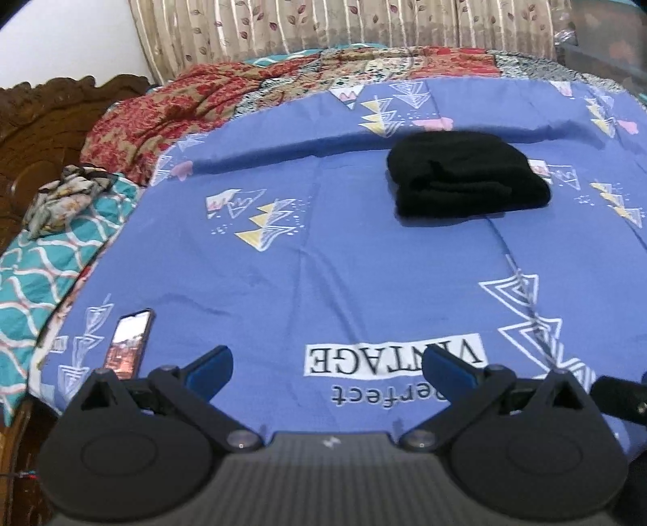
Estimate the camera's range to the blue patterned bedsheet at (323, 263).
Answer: The blue patterned bedsheet at (323, 263) is at a depth of 0.347 metres.
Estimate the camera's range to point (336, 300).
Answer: Point (336, 300) is at a depth of 0.309 metres.
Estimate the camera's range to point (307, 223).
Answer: Point (307, 223) is at a depth of 0.413 metres.
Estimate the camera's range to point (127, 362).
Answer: Point (127, 362) is at a depth of 0.295 metres.
